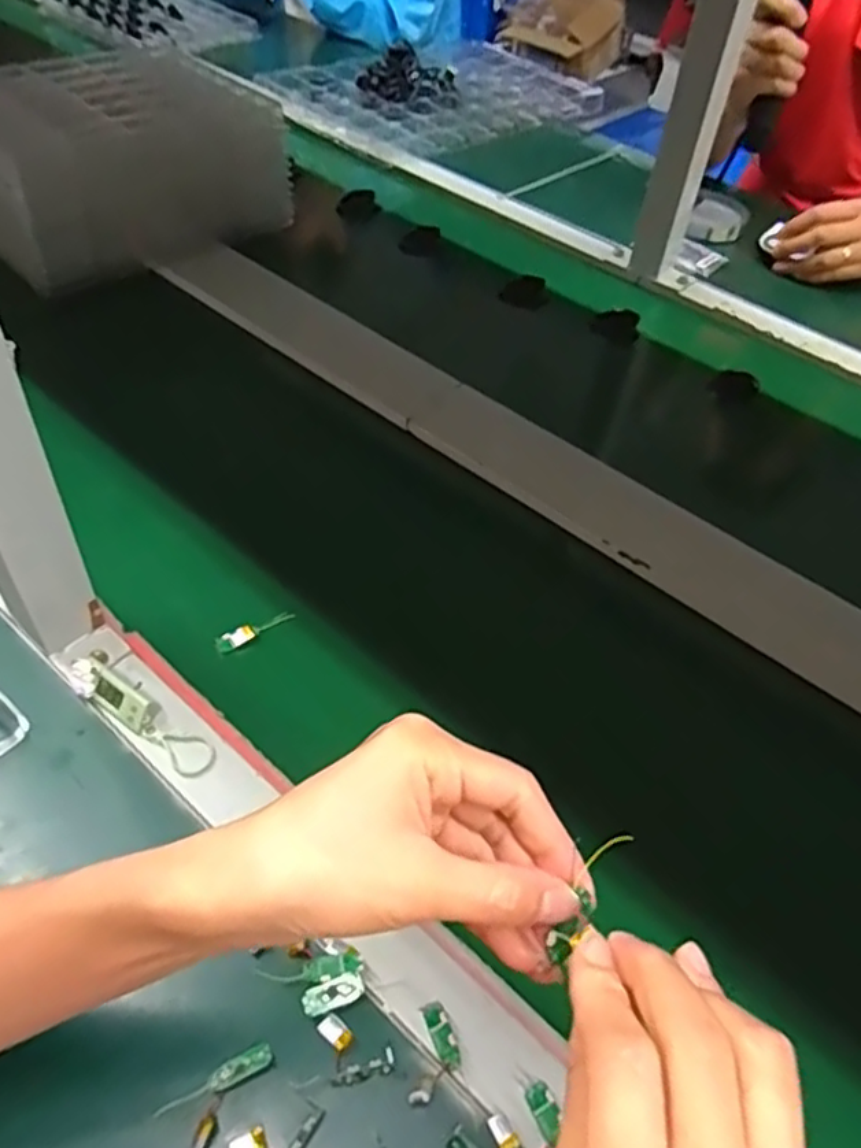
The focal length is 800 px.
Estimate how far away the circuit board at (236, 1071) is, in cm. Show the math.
Edges: (207, 1086), (272, 1051)
Real size ≈ 3.4 cm
Apparent size = √((272 − 207)² + (1086 − 1051)²) = 74 px
Distance = focal length × real size ÷ apparent size = 800 × 3.4 ÷ 74 = 36.8 cm
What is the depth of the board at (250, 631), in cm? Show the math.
Edges: (216, 648), (293, 613)
Real size ≈ 5.8 cm
Apparent size = √((293 − 216)² + (648 − 613)²) = 85 px
Distance = focal length × real size ÷ apparent size = 800 × 5.8 ÷ 85 = 54.6 cm
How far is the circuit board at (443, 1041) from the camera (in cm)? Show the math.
Edges: (432, 1001), (453, 1071)
Real size ≈ 3.5 cm
Apparent size = √((453 − 432)² + (1071 − 1001)²) = 73 px
Distance = focal length × real size ÷ apparent size = 800 × 3.5 ÷ 73 = 38.4 cm
